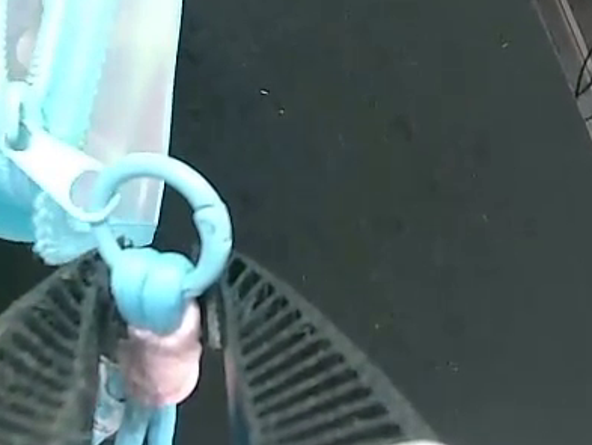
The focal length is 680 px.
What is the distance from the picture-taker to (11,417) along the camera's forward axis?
8.6 cm

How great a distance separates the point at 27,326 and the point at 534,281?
37.1 centimetres

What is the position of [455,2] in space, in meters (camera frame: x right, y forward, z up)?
(0.097, 0.419, 0.134)

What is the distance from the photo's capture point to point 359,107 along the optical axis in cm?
37.9

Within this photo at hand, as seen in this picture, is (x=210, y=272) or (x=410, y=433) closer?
(x=410, y=433)

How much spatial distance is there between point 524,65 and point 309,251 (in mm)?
196

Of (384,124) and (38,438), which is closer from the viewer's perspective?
(38,438)

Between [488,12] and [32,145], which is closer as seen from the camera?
[32,145]

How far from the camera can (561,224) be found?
44.3 cm

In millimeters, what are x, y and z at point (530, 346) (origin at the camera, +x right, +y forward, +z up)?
(134, 421, -70)

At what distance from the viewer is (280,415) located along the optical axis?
0.306 ft

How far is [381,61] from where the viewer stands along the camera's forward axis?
15.32 inches

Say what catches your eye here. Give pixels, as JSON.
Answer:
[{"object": "blue ring", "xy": [181, 220]}]

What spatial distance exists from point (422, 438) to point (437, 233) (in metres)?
0.31

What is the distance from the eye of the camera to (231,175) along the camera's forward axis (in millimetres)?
340

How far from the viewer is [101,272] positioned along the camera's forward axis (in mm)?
121

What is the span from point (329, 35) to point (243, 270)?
274 mm

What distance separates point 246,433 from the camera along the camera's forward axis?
9.2 centimetres
